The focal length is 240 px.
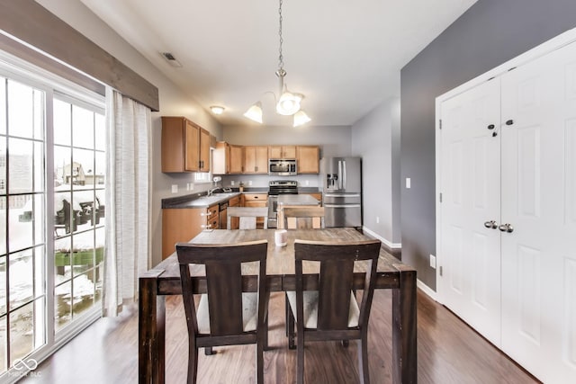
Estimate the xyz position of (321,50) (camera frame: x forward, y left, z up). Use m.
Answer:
(2.57, -0.36, 1.51)

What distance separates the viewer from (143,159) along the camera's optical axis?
243cm

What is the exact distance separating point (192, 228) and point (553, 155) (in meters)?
3.25

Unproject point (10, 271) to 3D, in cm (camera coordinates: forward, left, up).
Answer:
(150, 173, -49)

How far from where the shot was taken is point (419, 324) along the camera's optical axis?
204cm

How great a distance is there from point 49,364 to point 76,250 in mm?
809

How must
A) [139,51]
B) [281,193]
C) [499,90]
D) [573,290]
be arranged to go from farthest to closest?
[281,193] → [139,51] → [499,90] → [573,290]

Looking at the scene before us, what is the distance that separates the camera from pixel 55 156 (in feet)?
5.91

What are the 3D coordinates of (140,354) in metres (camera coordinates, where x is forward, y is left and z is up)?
(1.20, 0.74, -0.81)

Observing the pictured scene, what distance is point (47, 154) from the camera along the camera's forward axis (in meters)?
1.71

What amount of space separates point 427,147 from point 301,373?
2361 mm

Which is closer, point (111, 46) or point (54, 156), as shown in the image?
point (54, 156)

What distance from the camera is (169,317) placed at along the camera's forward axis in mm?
2154

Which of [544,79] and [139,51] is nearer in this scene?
[544,79]

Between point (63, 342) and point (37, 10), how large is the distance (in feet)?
7.36

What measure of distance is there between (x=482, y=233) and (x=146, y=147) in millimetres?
3113

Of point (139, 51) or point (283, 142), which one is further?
point (283, 142)

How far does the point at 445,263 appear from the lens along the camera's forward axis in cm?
228

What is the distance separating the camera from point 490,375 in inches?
59.1

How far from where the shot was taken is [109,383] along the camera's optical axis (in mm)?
1459

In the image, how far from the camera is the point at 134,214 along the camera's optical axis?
7.57 ft

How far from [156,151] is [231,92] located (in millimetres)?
1575

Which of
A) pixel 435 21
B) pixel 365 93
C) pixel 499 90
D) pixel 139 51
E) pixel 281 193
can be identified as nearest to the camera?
pixel 499 90
